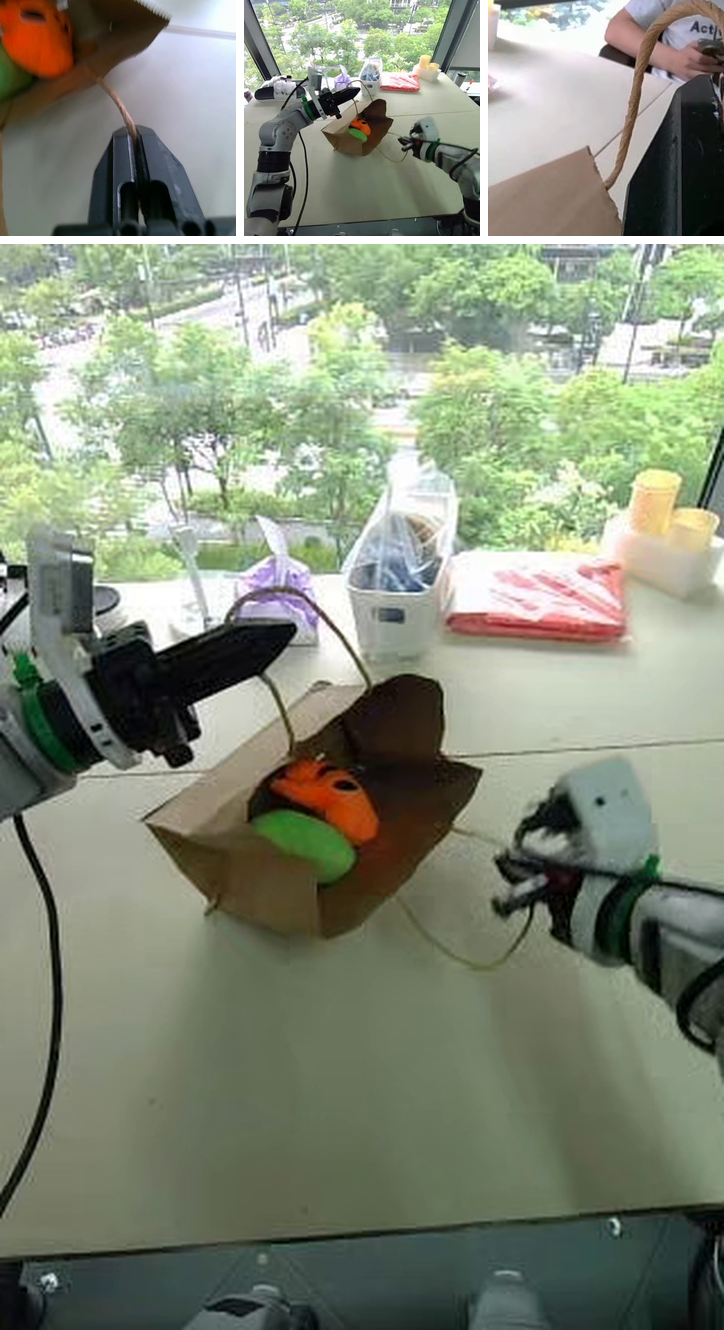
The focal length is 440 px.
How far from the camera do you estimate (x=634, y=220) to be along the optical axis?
0.06m

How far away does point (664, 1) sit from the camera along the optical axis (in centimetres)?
111.4

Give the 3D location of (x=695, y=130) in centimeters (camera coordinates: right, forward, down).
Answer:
(1.4, 6.9, 0.2)

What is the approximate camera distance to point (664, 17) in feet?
0.36

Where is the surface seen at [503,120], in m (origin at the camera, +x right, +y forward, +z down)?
(-0.118, 0.538, 0.001)

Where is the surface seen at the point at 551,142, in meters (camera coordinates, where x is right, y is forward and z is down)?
(-0.060, 0.516, 0.026)

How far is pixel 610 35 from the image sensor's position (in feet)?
3.67

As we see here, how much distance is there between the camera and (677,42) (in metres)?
1.10

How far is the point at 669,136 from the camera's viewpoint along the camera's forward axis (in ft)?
0.23

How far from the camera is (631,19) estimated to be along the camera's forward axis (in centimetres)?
113.0

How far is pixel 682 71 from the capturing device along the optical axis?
1014mm

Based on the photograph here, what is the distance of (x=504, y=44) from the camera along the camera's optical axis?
75.0cm
